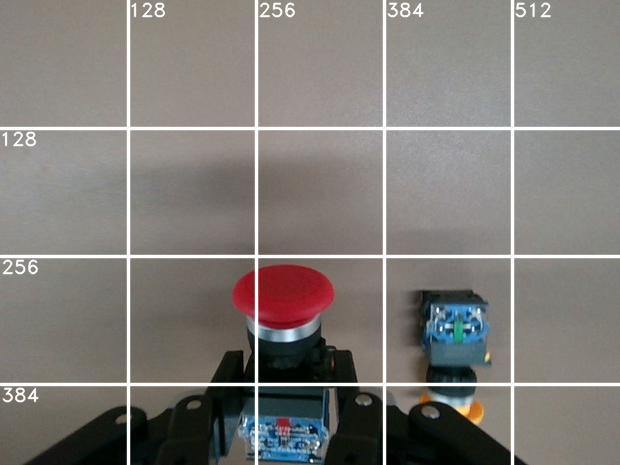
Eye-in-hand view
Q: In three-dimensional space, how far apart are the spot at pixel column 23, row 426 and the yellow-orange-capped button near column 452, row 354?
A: 0.322 metres
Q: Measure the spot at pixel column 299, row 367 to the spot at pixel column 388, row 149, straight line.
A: 0.142 metres
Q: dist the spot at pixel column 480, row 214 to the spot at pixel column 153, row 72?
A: 0.221 metres
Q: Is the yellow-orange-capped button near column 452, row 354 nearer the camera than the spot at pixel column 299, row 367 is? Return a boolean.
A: false
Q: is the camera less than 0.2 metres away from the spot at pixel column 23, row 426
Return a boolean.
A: false
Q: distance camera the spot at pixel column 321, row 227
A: 0.240 metres
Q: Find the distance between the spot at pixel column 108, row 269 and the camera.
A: 0.257 metres
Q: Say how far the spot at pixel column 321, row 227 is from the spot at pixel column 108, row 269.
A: 0.150 metres
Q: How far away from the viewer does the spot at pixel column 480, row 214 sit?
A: 0.231 metres
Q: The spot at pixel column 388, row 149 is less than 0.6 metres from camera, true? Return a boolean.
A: true
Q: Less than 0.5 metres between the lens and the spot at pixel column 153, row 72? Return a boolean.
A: true
